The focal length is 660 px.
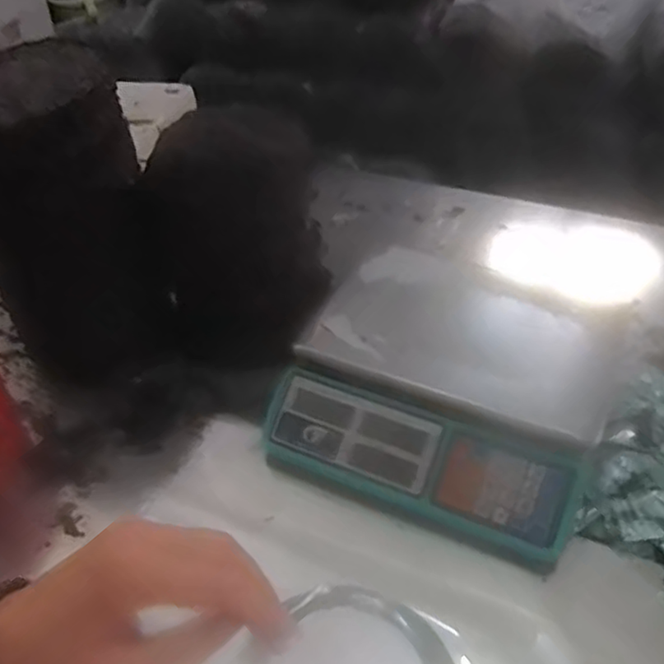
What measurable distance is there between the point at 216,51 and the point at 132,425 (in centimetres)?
127.9

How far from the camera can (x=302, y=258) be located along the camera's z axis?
837 mm

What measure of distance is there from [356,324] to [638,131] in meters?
1.068

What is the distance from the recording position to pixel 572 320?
29.19 inches

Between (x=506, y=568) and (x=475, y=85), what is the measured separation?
4.050ft

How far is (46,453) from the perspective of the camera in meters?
0.740

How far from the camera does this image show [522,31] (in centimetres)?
144.4

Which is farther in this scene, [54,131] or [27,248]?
[27,248]

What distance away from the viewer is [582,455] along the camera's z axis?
0.628m

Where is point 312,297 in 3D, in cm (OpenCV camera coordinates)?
(-2.6, -4.4, 86.0)

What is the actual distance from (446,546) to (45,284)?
1.851ft

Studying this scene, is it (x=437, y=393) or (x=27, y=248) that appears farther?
(x=27, y=248)

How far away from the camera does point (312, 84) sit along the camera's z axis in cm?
169.9

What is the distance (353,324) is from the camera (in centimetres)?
73.9

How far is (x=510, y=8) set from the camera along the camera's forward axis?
142.1 cm

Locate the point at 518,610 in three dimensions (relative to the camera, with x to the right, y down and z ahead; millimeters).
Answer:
(167, 251, 593)

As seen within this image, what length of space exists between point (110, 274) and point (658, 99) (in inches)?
48.06

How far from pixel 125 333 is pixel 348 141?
1.051 m

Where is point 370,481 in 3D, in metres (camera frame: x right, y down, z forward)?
(0.039, 0.154, 0.676)

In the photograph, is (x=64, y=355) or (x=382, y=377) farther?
(x=64, y=355)

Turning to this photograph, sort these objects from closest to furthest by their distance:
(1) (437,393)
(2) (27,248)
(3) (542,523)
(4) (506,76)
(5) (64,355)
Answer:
(3) (542,523) < (1) (437,393) < (2) (27,248) < (5) (64,355) < (4) (506,76)

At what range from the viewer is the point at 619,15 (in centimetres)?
159.1

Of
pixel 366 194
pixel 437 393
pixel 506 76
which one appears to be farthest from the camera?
pixel 506 76
